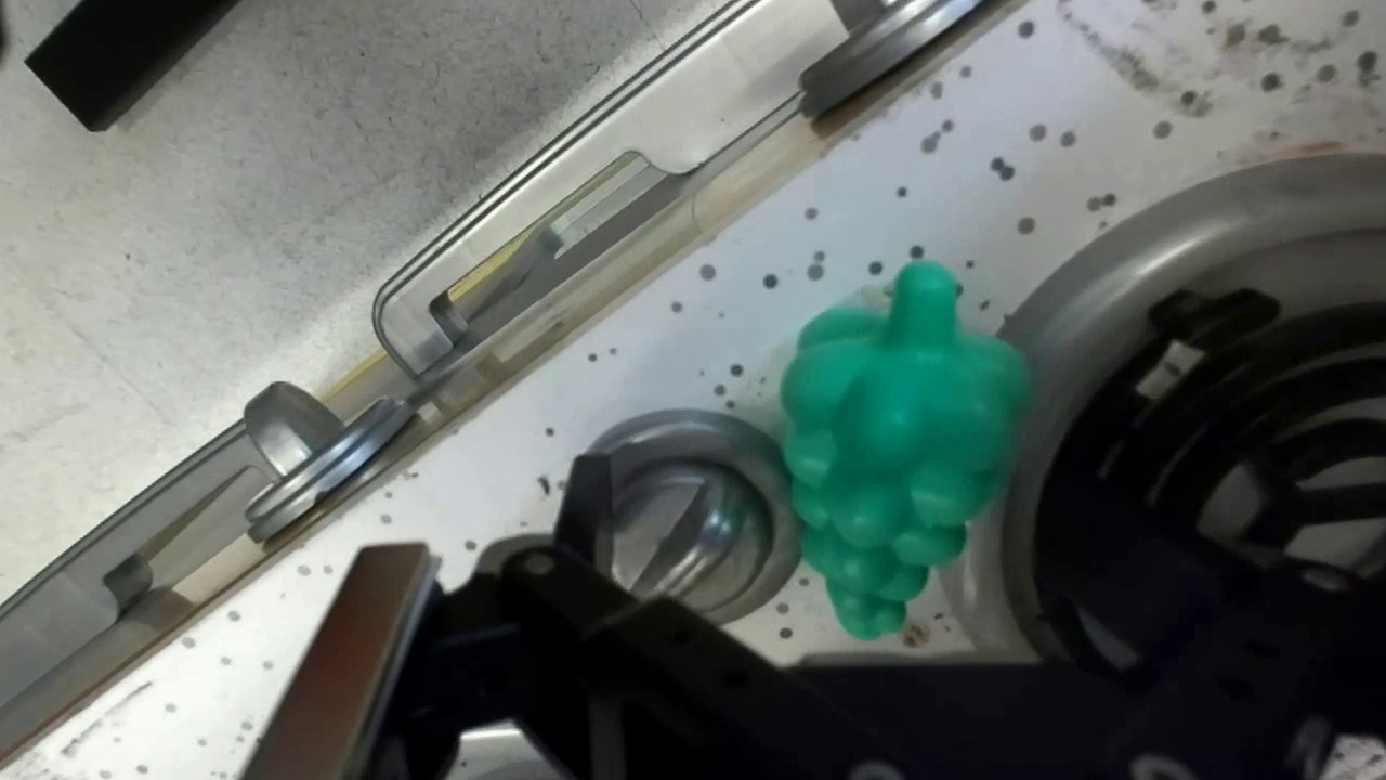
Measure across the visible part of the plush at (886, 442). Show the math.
Physical size ≈ 4.1 cm
Opposite edges: (788, 364), (977, 515)
Size in the image = √((977 − 788)² + (515 − 364)²) = 242 px
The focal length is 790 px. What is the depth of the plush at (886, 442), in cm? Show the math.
Depth = focal length × physical size ÷ size in the image = 790 × 4.1 ÷ 242 = 13.4 cm
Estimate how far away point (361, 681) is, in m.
0.085
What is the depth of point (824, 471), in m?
0.142
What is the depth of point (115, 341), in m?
0.771
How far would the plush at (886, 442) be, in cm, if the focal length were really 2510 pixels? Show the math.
Depth = focal length × physical size ÷ size in the image = 2510 × 4.1 ÷ 242 = 42.5 cm
